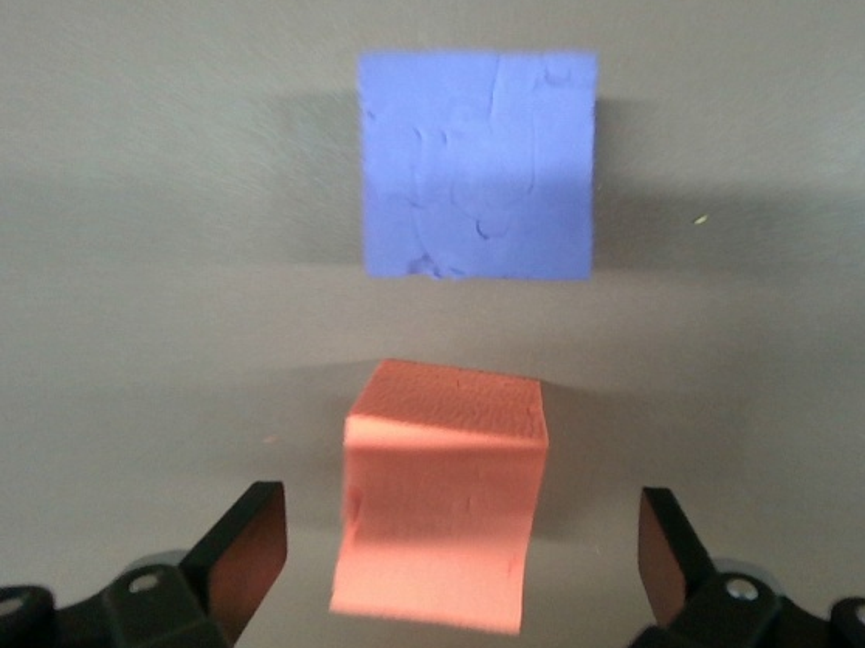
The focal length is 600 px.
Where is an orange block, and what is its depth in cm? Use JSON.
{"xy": [444, 513], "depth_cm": 17.4}
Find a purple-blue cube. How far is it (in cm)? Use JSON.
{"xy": [478, 163], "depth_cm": 15.9}
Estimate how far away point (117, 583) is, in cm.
10.4
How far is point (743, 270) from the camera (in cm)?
22.2
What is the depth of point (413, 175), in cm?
15.8
